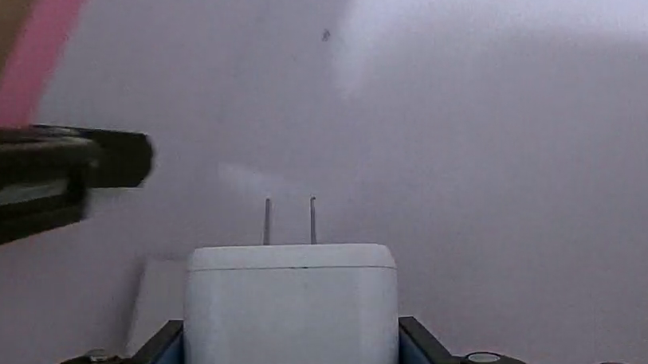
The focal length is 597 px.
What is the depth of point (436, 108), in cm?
21.7
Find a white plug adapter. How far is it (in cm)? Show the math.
Location: (289, 354)
Endpoints: (184, 357), (397, 357)
Span in pixels = 397 - 184 = 213 px
Actual span ~ 4.5 cm
Depth = focal length * actual span / span in pixels = 597 * 4.5 / 213 = 12.6 cm
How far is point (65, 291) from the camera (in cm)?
19.5
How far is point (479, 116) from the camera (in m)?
0.21
